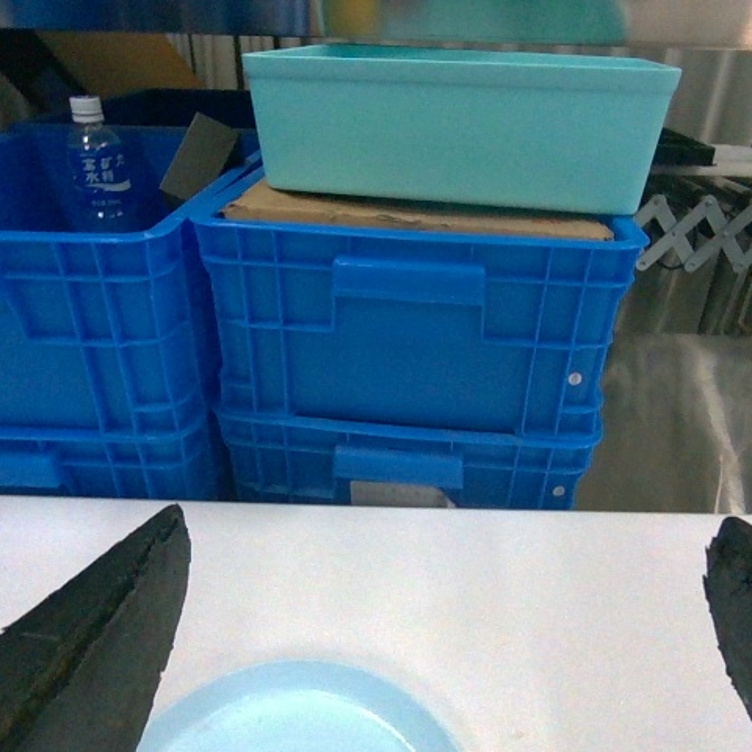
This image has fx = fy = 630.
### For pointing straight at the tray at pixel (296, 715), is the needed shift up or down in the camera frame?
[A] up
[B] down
[B]

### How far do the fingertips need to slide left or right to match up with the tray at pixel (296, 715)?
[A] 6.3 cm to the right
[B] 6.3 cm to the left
[B]

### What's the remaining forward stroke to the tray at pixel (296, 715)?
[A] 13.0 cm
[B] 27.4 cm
[A]

